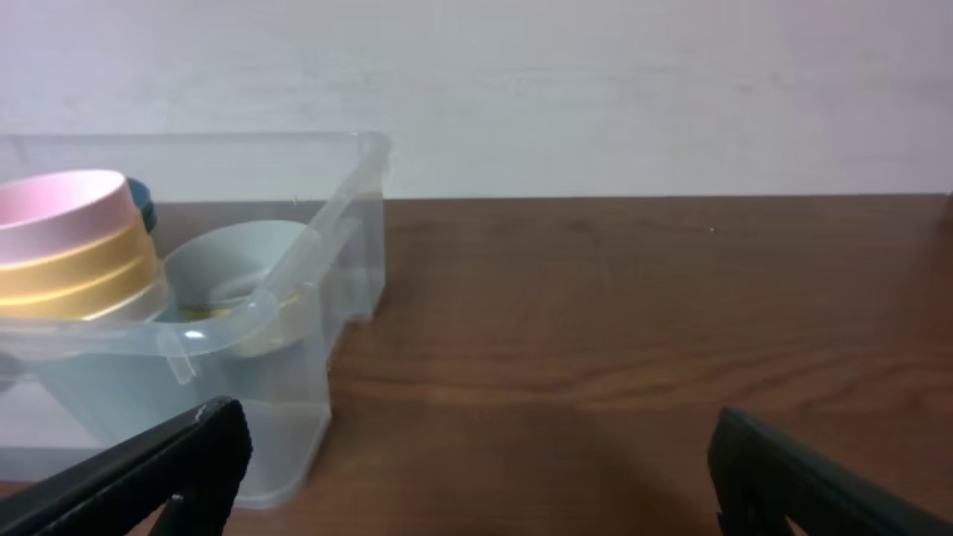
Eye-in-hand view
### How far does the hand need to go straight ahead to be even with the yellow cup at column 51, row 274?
12.0 cm

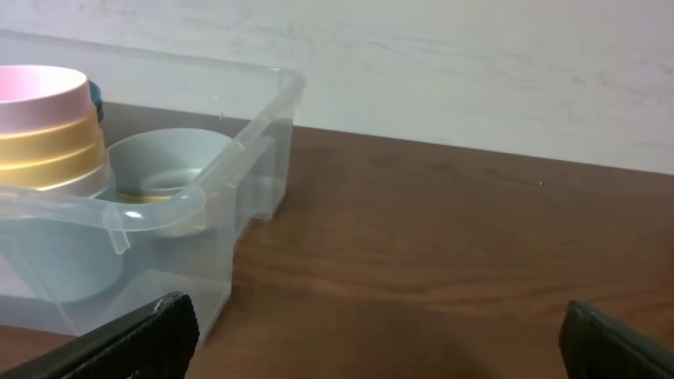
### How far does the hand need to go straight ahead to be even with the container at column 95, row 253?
9.0 cm

